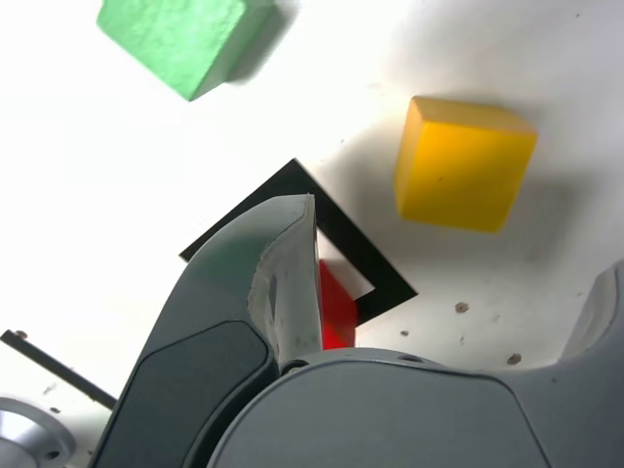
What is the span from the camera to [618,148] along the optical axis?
16.4cm

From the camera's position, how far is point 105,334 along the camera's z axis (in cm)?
27.9

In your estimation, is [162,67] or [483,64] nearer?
[162,67]

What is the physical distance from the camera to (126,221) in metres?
0.22

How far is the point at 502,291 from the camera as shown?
8.33 inches

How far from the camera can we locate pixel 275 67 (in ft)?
0.54

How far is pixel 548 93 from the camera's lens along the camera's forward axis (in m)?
0.16

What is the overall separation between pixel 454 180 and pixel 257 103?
95mm

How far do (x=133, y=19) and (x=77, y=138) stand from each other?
9.7 centimetres

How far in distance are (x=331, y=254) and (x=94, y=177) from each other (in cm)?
13.8

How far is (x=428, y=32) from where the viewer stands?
0.495 ft

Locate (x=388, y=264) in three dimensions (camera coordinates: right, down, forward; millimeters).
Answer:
(44, 17, 212)

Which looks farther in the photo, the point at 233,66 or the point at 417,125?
the point at 233,66

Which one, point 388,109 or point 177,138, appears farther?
point 177,138

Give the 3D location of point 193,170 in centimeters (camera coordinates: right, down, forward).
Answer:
(-6.0, -3.3, 19.8)

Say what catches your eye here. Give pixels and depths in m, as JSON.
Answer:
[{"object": "yellow cube", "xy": [462, 165], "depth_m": 0.133}, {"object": "green cube", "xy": [185, 40], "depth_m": 0.127}, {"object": "red cube", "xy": [337, 310], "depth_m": 0.205}]

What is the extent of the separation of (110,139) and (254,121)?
7.8 cm

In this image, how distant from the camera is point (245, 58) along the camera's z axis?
165mm
